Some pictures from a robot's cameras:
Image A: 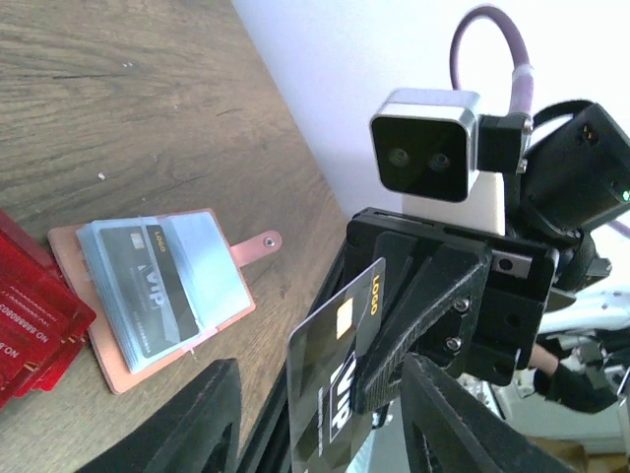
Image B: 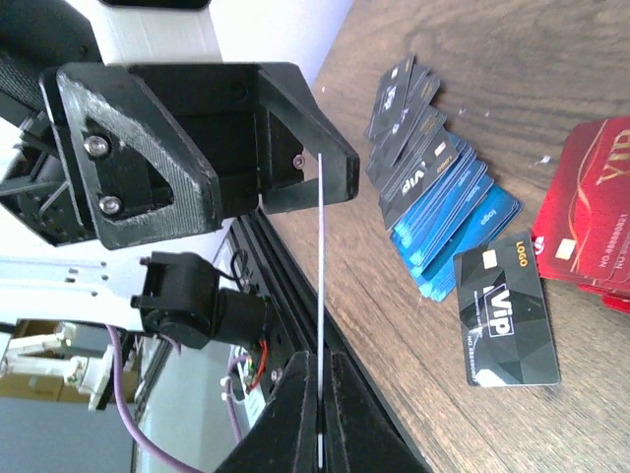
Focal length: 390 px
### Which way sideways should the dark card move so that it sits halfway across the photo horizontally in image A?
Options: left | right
right

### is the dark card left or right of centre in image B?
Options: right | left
right

